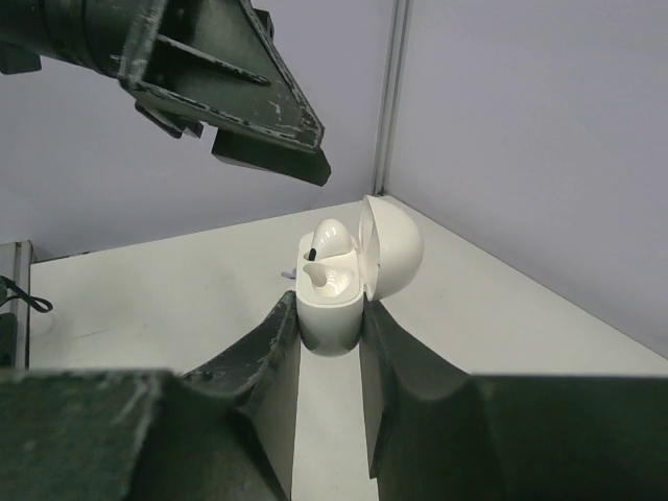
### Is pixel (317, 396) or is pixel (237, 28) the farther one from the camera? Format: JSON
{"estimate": "pixel (317, 396)"}

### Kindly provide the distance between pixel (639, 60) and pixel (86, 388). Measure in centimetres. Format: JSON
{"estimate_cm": 67}

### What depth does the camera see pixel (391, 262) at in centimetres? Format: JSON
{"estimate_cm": 11}

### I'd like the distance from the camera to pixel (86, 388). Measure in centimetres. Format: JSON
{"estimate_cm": 3}

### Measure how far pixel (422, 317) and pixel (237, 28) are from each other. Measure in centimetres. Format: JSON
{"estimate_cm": 47}

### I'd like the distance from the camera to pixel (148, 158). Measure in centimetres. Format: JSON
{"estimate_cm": 71}

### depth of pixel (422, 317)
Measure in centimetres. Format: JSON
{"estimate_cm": 57}

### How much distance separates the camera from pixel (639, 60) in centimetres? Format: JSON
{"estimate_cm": 51}

